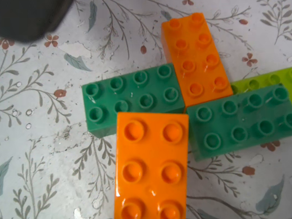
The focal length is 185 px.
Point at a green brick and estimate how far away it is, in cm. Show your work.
Position in the image: (132, 93)
Edges: (85, 112), (180, 87)
Apparent size = √((180 − 85)² + (112 − 87)²) = 98 px
Physical size ≈ 6.3 cm
Distance = focal length × physical size / apparent size = 185 × 6.3 / 98 = 11.9 cm
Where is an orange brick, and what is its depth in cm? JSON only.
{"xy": [150, 179], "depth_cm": 8.7}
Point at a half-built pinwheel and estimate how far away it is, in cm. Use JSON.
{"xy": [196, 59], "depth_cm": 12.7}
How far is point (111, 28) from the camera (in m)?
0.182
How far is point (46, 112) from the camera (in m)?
0.163
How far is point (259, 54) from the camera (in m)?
0.167
